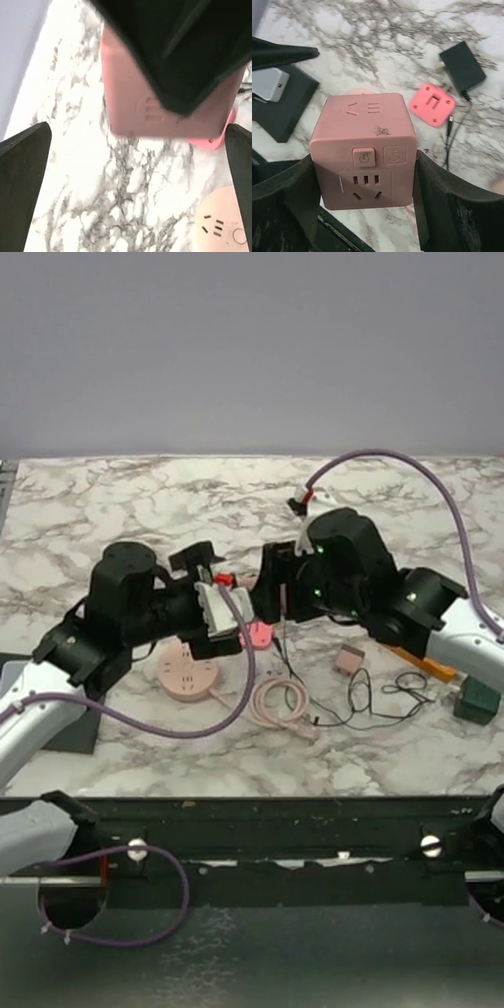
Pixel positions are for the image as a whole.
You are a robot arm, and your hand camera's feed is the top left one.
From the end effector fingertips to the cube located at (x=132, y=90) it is 1 in.
